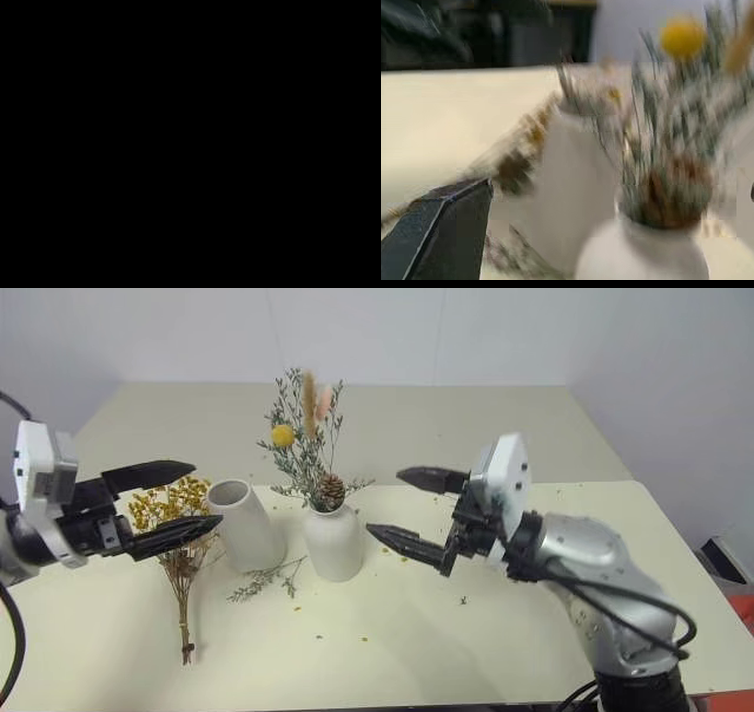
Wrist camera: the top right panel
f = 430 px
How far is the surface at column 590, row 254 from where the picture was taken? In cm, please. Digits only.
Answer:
24.0
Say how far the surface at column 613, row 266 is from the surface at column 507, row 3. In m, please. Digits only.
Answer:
0.174
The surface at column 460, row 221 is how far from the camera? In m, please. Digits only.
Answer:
0.082
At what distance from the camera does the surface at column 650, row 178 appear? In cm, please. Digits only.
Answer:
20.6
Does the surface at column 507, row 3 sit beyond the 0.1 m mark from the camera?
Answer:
yes
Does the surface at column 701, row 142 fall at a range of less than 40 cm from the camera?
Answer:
yes
